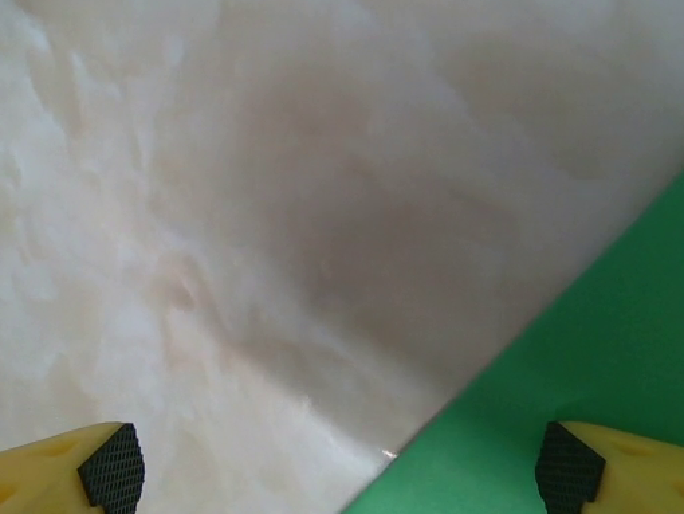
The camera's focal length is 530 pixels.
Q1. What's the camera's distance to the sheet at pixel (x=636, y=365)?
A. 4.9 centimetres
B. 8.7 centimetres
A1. B. 8.7 centimetres

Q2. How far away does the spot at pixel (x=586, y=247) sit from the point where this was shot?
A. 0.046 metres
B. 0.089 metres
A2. B. 0.089 metres

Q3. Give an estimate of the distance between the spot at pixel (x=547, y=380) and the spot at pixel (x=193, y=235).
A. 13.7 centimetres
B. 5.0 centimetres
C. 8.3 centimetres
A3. C. 8.3 centimetres

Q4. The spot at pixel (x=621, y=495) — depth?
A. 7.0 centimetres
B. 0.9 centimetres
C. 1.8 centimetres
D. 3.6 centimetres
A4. A. 7.0 centimetres

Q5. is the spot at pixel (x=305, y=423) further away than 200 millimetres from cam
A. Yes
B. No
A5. B. No

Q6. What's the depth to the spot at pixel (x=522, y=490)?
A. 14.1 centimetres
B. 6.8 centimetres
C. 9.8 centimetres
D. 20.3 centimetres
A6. C. 9.8 centimetres

